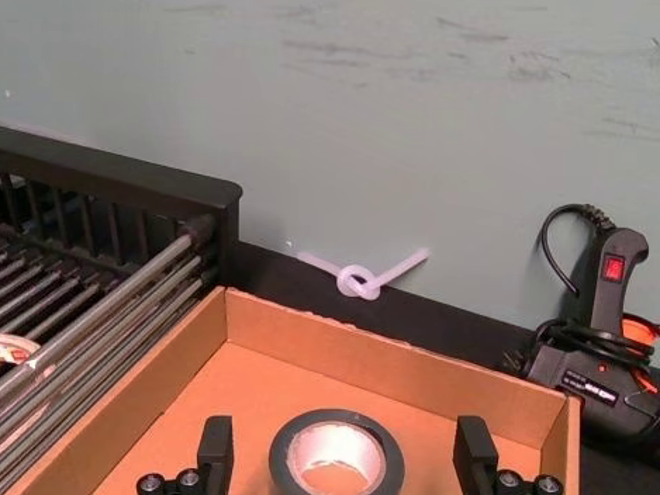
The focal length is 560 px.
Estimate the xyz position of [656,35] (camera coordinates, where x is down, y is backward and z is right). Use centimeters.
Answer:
(-10.3, -27.1, 15.8)

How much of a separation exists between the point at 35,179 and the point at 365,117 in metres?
0.217

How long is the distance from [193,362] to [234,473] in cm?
7.2

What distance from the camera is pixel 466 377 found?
0.285 m

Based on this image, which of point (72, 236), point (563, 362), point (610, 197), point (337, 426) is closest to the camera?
point (337, 426)

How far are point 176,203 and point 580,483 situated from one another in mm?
261

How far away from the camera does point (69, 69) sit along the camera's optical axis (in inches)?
17.78

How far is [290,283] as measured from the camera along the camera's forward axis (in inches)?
15.93

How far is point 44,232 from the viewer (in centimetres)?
38.6

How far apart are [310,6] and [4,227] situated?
269 mm

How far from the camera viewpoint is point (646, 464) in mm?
282

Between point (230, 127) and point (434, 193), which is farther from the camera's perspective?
point (230, 127)

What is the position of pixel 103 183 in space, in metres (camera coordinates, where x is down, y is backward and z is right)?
(-0.039, -0.336, -0.138)

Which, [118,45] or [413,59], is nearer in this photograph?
[413,59]

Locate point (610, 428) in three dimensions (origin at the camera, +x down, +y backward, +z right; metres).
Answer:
(0.092, -0.278, 0.143)

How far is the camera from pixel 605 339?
11.04 inches

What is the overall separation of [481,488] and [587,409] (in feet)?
0.509

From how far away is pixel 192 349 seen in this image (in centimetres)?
30.4

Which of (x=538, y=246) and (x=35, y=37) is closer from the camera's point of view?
(x=538, y=246)

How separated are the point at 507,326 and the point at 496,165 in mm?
113

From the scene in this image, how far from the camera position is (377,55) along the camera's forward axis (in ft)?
1.103

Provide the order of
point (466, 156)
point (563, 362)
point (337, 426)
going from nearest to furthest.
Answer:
point (337, 426)
point (563, 362)
point (466, 156)

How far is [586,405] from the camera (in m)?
0.280
